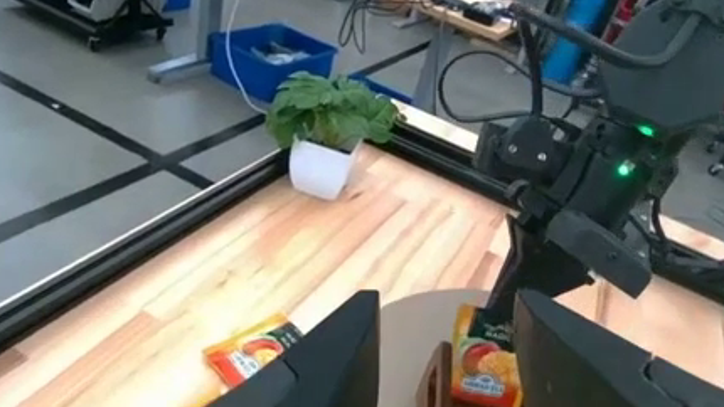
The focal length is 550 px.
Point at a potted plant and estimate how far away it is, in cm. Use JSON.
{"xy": [330, 115], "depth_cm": 54.9}
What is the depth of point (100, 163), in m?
1.957
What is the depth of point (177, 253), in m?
0.488
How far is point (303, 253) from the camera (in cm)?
53.4
